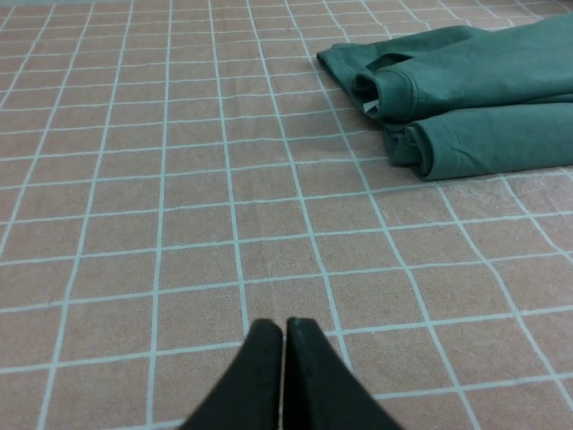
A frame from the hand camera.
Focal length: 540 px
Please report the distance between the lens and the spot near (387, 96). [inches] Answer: approximately 16.1 in
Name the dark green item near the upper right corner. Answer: It is a piece of folded fabric.
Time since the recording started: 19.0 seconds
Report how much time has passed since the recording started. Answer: 19.0 seconds have passed since the recording started.
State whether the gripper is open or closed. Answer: The gripper is closed, or very nearly so, with only a thin gap between its two fingers.
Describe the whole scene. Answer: A brownish surface marked with a grid of pale bluish lines fills most of the view. A folded dark green cloth lies on it at the upper right, and the dark fingers of a gripper point in from the bottom edge.
